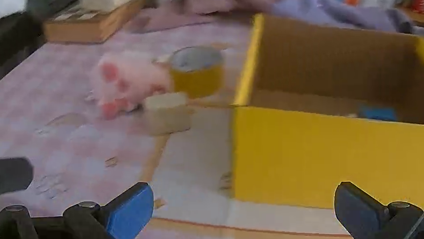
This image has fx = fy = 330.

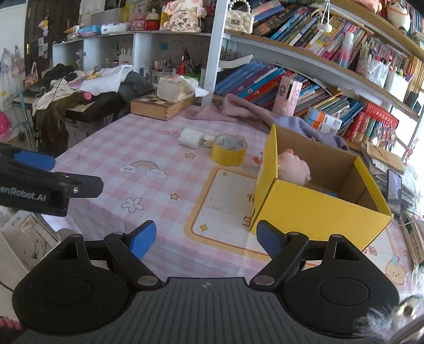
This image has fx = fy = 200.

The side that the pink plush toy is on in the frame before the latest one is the left.
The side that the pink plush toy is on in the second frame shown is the right.
